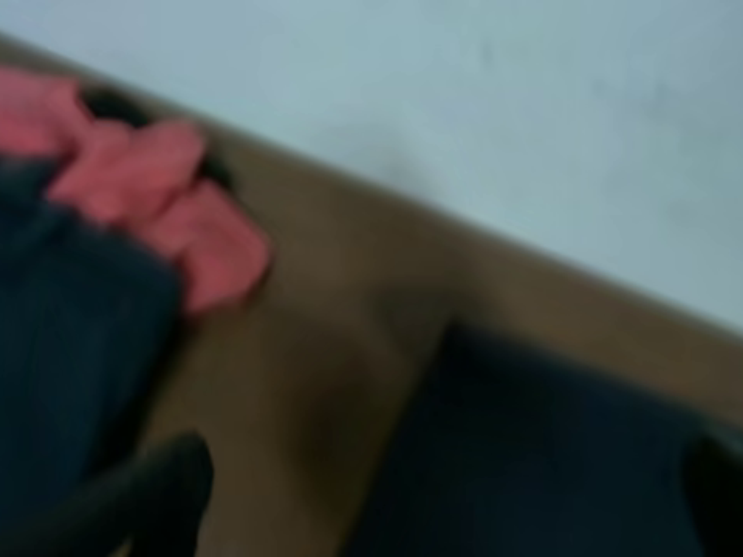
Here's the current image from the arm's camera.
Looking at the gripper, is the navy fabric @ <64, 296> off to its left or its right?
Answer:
From what I can see, left.
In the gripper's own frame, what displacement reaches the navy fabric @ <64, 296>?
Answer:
Move 17.3 centimeters left, 3.3 centimeters down and 12.7 centimeters forward.
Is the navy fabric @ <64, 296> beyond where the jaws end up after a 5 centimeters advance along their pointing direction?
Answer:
yes
